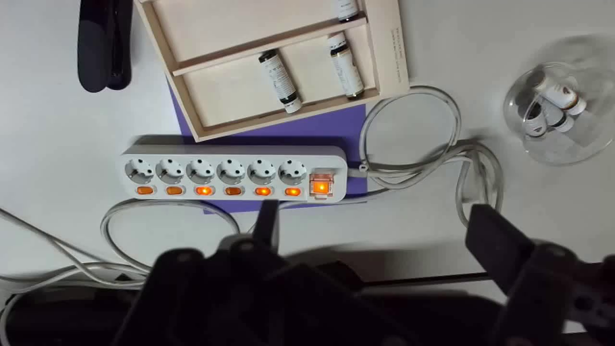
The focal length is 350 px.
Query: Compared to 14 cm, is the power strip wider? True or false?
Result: False
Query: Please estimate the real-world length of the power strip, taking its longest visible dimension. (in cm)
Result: 31.5 cm
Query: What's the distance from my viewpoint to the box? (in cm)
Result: 43.5 cm
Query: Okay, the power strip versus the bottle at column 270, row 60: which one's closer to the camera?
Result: The bottle
